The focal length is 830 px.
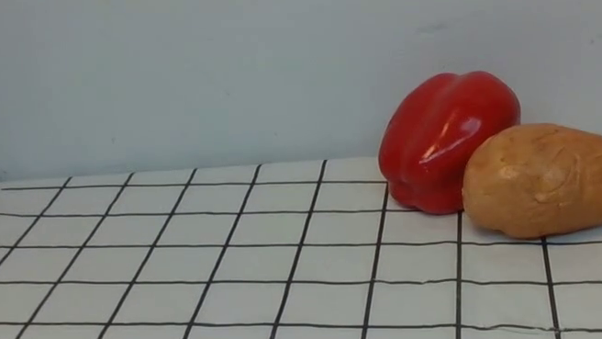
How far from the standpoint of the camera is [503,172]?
44.7 cm

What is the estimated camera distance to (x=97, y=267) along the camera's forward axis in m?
0.502

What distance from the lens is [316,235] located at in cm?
50.4

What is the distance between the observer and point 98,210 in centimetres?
56.8

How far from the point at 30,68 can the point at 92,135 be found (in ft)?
0.204

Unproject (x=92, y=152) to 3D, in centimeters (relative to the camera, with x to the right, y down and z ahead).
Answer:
(-15.5, -1.3, 61.9)

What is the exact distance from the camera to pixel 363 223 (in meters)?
0.510

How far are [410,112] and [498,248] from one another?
10.1 cm

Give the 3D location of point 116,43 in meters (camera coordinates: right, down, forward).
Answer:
(-0.126, -0.085, 0.576)

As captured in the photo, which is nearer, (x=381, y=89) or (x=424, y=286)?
(x=424, y=286)

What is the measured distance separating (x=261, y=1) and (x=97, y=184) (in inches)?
7.02

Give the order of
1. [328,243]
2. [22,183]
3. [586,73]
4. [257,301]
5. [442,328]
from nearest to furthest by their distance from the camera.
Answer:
[442,328] < [257,301] < [328,243] < [586,73] < [22,183]

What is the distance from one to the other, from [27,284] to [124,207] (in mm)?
94

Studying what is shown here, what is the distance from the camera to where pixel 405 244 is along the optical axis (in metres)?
0.483

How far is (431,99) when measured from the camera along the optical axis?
1.653 ft

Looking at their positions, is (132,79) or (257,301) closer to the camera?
(257,301)

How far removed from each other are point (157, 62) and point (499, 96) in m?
0.234

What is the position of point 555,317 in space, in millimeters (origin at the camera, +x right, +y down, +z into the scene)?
(126, 73, 407)

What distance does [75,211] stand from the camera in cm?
57.0

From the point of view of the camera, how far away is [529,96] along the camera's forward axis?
1.844ft

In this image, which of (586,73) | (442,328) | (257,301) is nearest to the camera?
(442,328)

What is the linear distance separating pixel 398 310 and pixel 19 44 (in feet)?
1.088
